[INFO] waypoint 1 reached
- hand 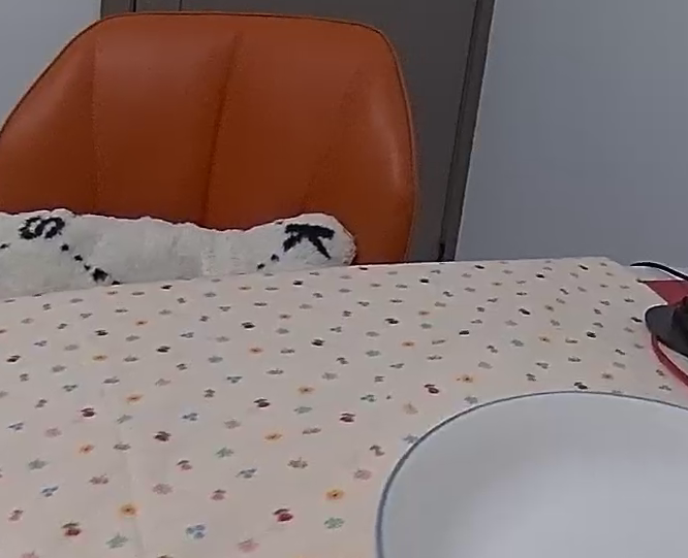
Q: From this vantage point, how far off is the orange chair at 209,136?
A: 83.4 centimeters
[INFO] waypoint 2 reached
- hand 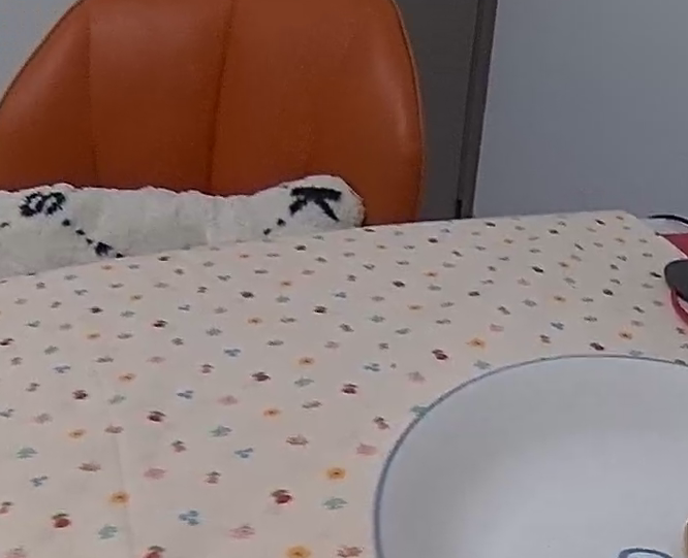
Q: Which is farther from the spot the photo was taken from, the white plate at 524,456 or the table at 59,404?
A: the table
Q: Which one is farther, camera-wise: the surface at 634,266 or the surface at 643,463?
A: the surface at 634,266
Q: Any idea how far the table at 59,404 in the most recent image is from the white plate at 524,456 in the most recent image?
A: 21.4 centimeters
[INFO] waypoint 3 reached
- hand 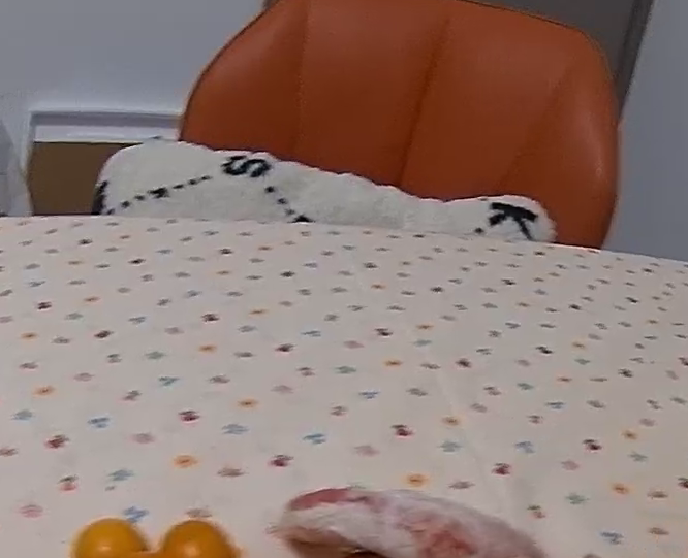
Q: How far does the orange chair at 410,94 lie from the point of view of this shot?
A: 86.0 centimeters
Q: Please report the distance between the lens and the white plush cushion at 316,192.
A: 77.8 centimeters
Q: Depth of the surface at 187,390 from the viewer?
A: 32.7 centimeters
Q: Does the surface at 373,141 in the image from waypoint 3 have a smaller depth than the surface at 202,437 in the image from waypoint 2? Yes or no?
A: no
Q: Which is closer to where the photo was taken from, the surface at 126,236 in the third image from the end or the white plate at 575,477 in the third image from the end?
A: the white plate at 575,477 in the third image from the end
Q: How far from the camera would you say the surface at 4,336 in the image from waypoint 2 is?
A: 40.4 centimeters
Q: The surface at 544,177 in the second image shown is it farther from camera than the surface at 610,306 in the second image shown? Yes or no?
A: yes
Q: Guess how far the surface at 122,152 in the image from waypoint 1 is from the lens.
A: 82.3 centimeters
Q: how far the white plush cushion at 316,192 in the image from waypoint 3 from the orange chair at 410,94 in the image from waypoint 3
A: 17.8 centimeters
